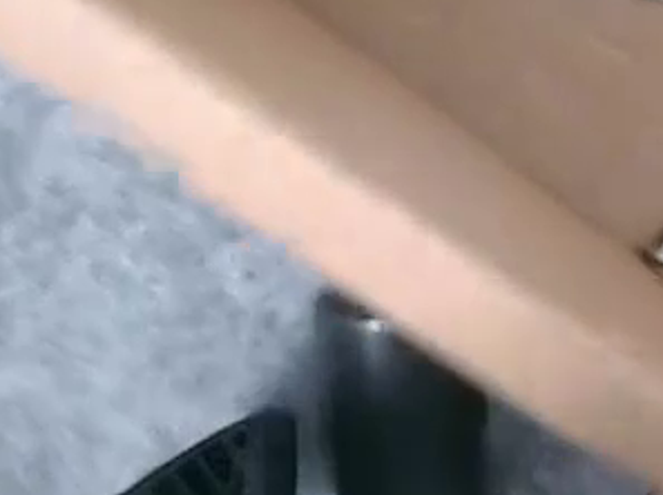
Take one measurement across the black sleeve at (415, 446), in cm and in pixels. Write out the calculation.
Physical size ≈ 1.7 cm
Edge pixels: (328, 450), (484, 443)
Size in pixels = √((484 - 328)² + (450 - 443)²) = 156 px
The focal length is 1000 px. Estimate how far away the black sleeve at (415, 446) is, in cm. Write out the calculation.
Distance from the camera = focal length × physical size / size in pixels = 1000 × 1.7 / 156 = 10.9 cm
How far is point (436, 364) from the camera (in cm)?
10.7
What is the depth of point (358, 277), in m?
0.05
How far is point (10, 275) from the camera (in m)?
0.12
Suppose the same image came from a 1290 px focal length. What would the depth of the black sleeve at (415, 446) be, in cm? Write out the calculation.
Distance from the camera = focal length × physical size / size in pixels = 1290 × 1.7 / 156 = 14.1 cm
